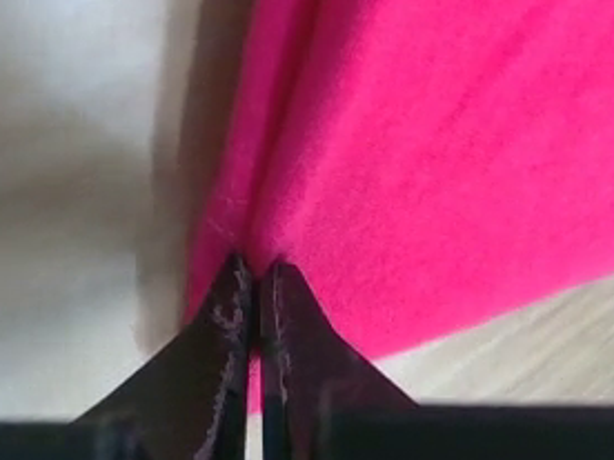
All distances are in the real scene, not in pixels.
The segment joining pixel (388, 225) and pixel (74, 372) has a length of 6.5 cm.
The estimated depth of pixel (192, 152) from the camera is 14.1 cm.
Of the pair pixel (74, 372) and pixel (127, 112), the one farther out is pixel (74, 372).
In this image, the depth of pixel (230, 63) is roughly 13.7 cm.
